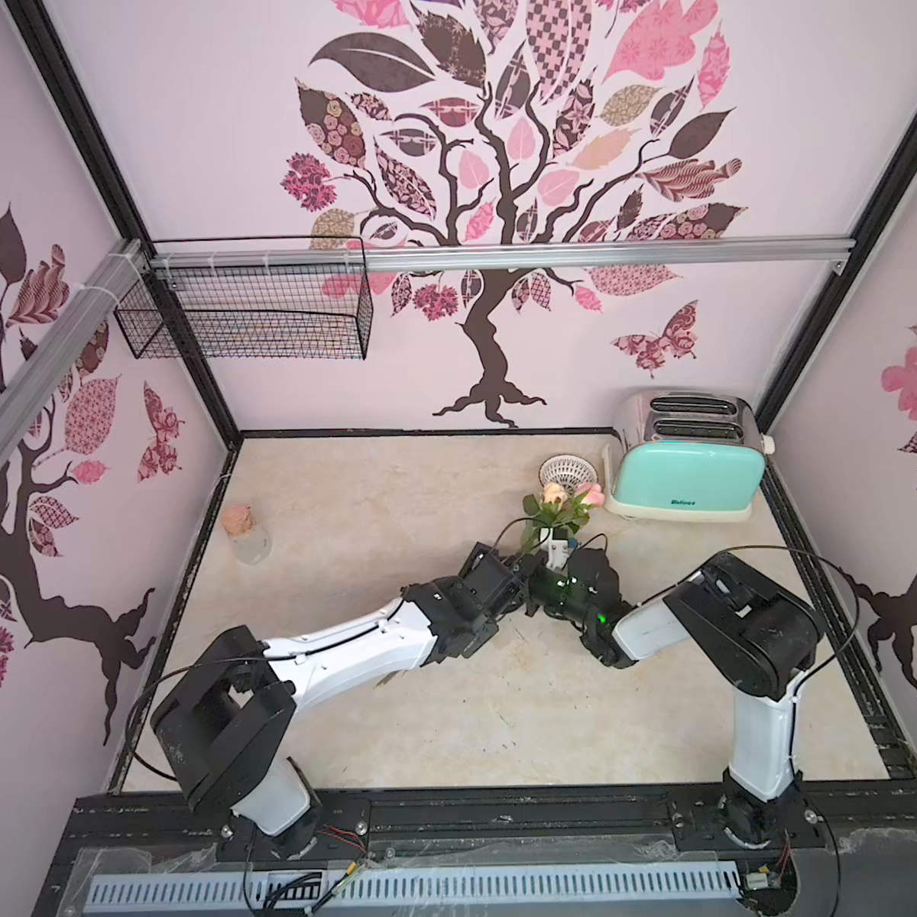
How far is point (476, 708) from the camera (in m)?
0.86
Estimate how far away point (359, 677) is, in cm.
53.1
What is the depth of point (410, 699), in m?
0.87
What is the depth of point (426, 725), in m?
0.84
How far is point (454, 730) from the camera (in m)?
0.84
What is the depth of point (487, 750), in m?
0.82
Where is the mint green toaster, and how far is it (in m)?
(682, 467), 0.998 m
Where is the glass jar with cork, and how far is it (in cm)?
(251, 543), 99.1 cm
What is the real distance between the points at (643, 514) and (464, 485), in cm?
36.1
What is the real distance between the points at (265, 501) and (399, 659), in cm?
67.0
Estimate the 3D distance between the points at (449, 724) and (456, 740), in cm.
2.5
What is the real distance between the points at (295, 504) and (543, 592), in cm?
55.9
